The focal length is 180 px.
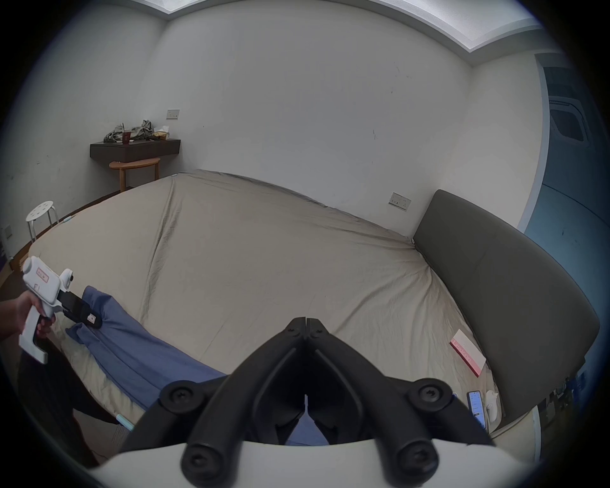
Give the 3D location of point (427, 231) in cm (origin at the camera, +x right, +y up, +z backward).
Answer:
(94.6, 10.1, -118.5)

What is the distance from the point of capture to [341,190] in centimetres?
134.3

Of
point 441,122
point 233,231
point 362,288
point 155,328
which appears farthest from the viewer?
point 441,122

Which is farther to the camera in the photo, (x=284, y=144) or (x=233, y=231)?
(x=284, y=144)

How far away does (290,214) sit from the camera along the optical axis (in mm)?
1016

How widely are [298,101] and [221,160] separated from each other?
30.88 inches

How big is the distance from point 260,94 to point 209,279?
1.38m

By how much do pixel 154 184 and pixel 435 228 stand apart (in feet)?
6.41

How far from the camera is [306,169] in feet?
4.26

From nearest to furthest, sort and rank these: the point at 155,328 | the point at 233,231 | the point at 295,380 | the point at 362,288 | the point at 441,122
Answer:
the point at 295,380 < the point at 155,328 < the point at 362,288 < the point at 233,231 < the point at 441,122

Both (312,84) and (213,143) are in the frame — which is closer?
(312,84)

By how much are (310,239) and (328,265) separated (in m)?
0.18

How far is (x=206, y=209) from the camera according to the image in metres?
0.79

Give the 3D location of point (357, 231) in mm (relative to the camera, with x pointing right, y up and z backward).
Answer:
(331, 83, -1108)

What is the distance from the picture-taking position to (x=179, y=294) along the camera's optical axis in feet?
1.23

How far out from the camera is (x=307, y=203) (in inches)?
50.30

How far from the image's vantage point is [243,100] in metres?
1.07

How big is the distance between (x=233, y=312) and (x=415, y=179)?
4.890 ft

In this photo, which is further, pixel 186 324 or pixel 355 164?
pixel 355 164

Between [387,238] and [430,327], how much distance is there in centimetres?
77.7

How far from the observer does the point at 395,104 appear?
961 millimetres

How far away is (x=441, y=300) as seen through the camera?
712 millimetres

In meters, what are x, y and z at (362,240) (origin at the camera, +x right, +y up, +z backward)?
(0.338, 0.023, -1.017)
